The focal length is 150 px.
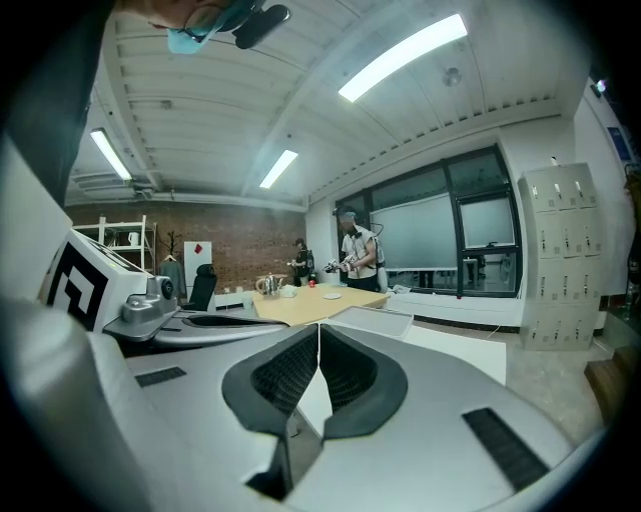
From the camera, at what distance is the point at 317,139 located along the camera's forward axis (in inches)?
79.83

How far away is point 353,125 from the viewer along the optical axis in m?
1.74

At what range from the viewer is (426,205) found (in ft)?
7.50

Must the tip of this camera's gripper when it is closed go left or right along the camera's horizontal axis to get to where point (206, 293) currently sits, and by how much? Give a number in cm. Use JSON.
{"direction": "left", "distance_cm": 131.4}

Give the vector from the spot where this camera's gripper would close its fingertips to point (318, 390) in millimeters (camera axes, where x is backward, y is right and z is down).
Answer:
(-215, 1, 314)

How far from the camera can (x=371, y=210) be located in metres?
3.24

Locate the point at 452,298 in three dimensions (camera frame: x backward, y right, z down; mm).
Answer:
(-1860, 2017, 709)

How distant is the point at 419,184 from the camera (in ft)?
7.75

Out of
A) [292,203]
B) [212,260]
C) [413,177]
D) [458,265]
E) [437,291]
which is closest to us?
[458,265]

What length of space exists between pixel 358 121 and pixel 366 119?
11.3 cm

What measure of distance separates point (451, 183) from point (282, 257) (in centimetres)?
409.6

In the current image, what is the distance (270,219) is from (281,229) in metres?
0.41

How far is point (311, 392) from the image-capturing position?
314mm

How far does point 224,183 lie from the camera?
2950 millimetres

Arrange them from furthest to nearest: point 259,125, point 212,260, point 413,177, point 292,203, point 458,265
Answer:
point 292,203, point 212,260, point 413,177, point 458,265, point 259,125

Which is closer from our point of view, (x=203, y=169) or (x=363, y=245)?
(x=363, y=245)

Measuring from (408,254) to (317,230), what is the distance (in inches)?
94.36

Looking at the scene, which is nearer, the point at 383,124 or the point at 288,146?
the point at 383,124

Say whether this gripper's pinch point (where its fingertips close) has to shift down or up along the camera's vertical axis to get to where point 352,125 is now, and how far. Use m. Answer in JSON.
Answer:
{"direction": "up", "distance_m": 1.836}

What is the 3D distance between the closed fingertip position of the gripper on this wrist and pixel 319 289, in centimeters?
158.5

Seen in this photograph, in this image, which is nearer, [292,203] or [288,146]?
[288,146]

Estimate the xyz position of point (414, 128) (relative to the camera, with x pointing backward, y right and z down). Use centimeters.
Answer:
(-166.6, 137.9, -184.9)

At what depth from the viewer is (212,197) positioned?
2826 millimetres

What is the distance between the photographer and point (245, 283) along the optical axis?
11.490 ft

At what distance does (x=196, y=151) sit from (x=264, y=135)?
3.893 ft

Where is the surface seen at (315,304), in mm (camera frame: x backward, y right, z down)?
(-1110, -40, 392)

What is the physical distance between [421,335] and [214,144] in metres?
3.10
